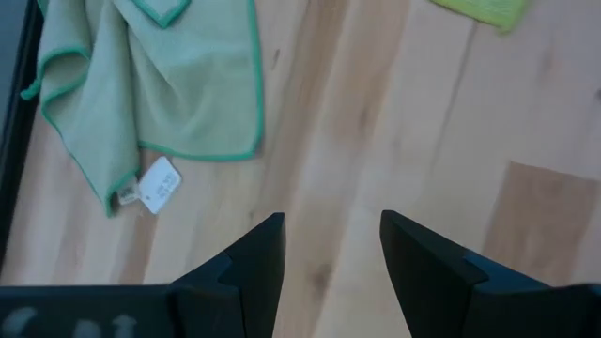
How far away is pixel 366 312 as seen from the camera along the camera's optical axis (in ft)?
0.710

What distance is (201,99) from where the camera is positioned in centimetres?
26.9

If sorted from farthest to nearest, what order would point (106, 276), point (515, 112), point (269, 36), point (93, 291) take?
point (106, 276) > point (269, 36) > point (515, 112) > point (93, 291)

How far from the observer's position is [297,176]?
0.787ft

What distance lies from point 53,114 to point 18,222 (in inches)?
5.78

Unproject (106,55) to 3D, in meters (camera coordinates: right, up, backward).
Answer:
(-0.192, 0.114, -0.294)

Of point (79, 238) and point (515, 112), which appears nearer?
point (515, 112)

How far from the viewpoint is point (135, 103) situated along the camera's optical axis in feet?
0.976

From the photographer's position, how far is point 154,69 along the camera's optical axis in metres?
0.280

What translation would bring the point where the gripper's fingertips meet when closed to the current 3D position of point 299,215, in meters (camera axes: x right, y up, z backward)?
(-0.013, -0.014, -0.128)

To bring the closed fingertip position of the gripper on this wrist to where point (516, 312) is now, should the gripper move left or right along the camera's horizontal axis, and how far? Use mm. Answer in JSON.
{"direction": "right", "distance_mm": 23}

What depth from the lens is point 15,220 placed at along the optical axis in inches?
14.70

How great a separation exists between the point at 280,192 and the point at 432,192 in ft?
0.371

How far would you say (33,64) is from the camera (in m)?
0.350

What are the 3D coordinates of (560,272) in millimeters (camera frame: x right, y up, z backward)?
(151, -59, -177)

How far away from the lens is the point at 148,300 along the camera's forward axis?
35 mm

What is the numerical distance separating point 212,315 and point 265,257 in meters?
0.030

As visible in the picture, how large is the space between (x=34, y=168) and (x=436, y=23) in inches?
17.94

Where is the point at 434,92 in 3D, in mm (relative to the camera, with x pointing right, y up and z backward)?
(89, 54, -206)

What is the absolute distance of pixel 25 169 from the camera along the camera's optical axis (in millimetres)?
370

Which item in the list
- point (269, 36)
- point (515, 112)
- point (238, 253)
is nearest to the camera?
point (238, 253)

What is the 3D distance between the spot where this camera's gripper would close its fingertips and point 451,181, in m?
0.127

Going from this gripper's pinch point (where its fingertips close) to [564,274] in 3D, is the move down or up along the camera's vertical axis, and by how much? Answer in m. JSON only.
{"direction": "down", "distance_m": 0.041}

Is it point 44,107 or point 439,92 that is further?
point 44,107

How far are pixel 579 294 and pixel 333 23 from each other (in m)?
0.236

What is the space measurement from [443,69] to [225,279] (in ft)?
0.664

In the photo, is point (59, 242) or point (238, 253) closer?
point (238, 253)
